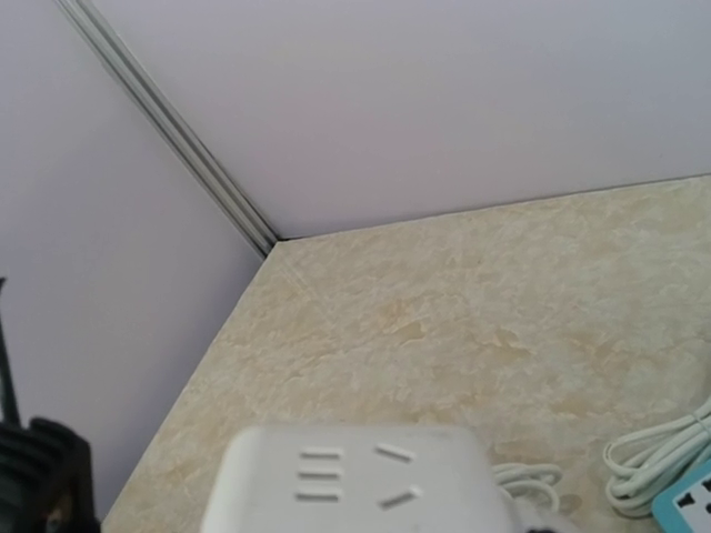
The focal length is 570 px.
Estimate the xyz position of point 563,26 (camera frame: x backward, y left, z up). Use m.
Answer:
(-0.485, -0.199, 0.225)

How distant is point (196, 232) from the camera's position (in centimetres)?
84.3

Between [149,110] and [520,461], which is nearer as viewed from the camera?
[520,461]

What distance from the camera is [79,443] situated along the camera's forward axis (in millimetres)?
120

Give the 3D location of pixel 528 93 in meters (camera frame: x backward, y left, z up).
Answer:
(-0.555, -0.183, 0.178)

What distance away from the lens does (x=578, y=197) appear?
0.607m

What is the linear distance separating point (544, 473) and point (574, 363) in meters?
0.132

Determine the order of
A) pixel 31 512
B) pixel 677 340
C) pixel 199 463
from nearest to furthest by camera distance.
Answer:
pixel 31 512
pixel 677 340
pixel 199 463

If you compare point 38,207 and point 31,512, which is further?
point 38,207

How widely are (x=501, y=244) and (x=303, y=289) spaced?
0.931ft

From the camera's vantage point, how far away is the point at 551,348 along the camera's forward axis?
1.593 ft

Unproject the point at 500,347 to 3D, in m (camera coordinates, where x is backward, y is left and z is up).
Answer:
(-0.519, -0.141, -0.075)

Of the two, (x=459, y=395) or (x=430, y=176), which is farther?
(x=430, y=176)

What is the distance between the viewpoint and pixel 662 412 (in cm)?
38.6

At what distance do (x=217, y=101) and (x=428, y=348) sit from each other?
0.449 meters

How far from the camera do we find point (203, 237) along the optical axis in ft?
2.801

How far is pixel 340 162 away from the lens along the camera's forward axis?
746 mm

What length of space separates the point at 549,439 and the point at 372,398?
191mm

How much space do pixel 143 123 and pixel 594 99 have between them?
60.4 centimetres

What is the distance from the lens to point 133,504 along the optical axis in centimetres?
63.2

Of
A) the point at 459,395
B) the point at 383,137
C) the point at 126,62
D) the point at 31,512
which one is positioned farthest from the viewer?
the point at 126,62

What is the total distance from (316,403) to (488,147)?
34.3 centimetres

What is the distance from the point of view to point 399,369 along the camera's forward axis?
570 mm
